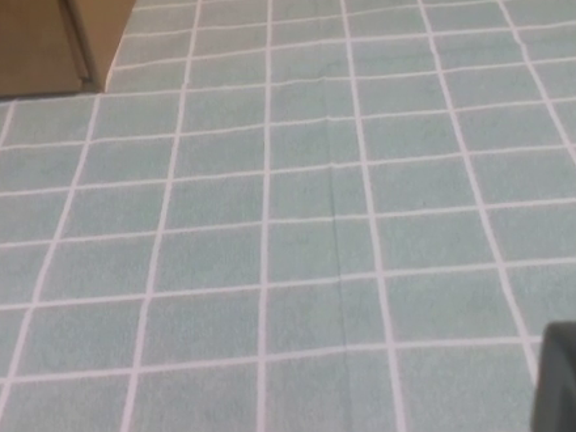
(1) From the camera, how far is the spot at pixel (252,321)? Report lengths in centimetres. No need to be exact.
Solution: Around 31 cm
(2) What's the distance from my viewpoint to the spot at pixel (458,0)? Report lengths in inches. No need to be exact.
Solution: Around 20 in
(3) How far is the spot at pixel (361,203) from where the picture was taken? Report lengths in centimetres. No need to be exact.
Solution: Around 36 cm
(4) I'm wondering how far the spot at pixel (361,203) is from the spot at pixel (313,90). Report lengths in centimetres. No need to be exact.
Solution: Around 11 cm
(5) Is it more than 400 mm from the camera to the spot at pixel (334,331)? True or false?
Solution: False
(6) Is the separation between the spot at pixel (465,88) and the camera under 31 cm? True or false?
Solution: False
